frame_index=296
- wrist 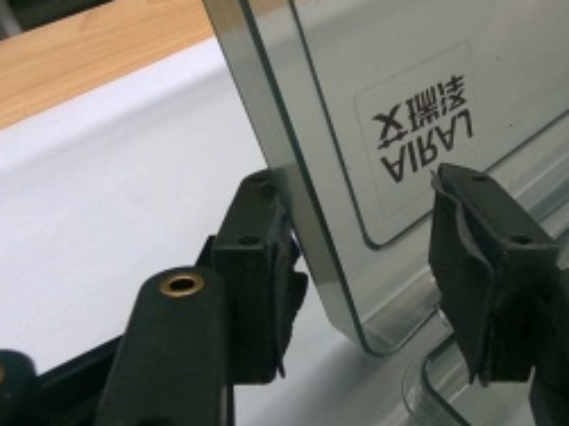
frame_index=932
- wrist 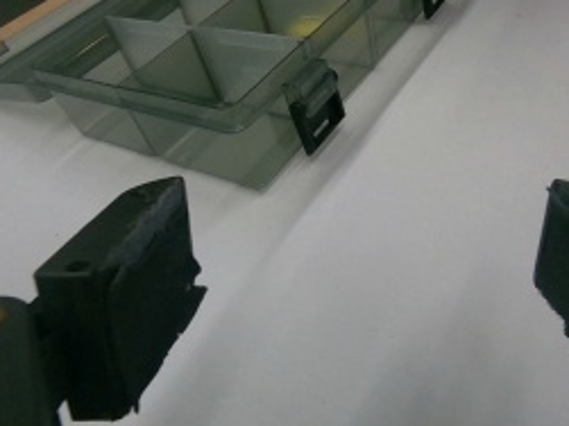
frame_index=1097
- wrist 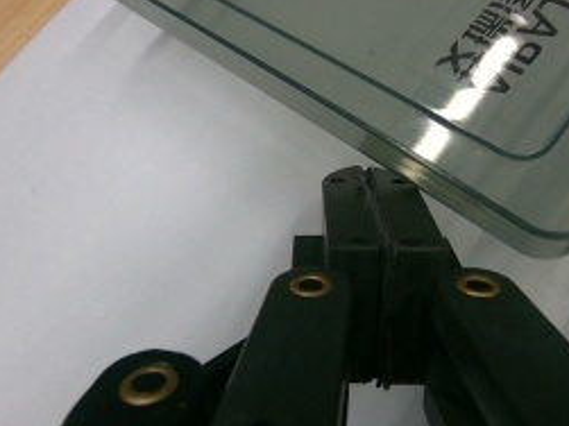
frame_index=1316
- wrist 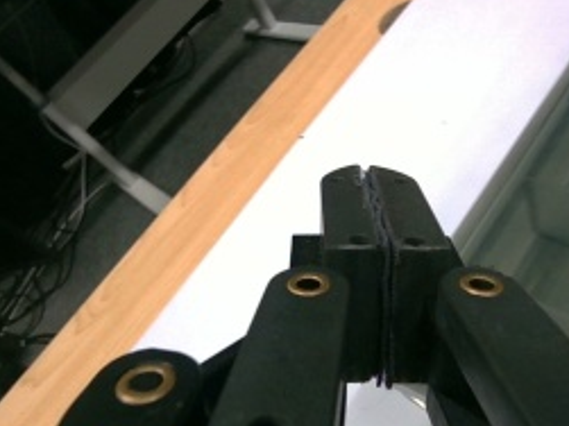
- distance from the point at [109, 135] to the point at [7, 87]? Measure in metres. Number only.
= 0.653
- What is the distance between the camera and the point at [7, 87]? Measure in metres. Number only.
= 1.367
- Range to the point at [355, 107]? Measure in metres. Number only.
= 0.341
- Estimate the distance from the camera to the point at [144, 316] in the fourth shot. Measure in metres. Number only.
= 0.350
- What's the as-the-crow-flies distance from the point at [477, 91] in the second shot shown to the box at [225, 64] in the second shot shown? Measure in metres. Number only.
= 0.115
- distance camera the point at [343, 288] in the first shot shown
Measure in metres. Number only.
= 0.101
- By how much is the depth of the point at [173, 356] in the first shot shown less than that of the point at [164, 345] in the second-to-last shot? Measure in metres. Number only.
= 0.053
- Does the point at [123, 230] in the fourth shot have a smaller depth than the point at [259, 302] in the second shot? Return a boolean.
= false
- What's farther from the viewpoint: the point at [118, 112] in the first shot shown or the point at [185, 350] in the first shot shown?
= point at [118, 112] in the first shot shown
